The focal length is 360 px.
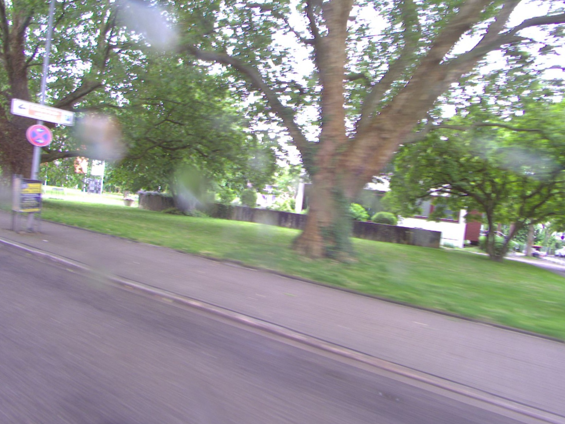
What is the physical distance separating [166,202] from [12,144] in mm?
16430

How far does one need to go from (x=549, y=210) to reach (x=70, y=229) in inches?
884

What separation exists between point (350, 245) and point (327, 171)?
2.05 meters

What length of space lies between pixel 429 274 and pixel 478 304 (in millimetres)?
3451

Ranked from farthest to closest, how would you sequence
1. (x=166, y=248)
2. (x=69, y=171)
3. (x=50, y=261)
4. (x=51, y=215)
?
1. (x=69, y=171)
2. (x=51, y=215)
3. (x=166, y=248)
4. (x=50, y=261)

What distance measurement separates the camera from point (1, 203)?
17.7 metres

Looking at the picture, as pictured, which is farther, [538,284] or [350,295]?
[538,284]

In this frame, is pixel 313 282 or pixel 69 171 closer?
pixel 313 282

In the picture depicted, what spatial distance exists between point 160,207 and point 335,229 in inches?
1142

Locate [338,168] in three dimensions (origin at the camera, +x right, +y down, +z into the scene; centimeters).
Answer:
(152, -112, 978)

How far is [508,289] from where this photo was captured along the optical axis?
9.30 metres

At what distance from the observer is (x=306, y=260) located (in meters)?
9.67

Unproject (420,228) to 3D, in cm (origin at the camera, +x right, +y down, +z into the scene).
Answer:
(1028, 121, 2690)

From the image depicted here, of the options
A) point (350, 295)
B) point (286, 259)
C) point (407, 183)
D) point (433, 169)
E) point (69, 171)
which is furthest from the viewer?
point (69, 171)

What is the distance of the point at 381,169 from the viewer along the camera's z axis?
433 inches

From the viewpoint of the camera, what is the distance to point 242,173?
65.4 feet

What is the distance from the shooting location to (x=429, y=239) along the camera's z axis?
2578cm

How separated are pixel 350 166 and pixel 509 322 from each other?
5061 mm

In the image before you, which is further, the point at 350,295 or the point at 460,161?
the point at 460,161

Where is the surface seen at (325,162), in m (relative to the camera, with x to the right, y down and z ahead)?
(1.19, -1.30, 9.94)

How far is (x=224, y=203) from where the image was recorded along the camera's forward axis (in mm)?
33532

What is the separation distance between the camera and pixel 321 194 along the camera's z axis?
9907 mm

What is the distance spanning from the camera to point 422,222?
31.4 metres
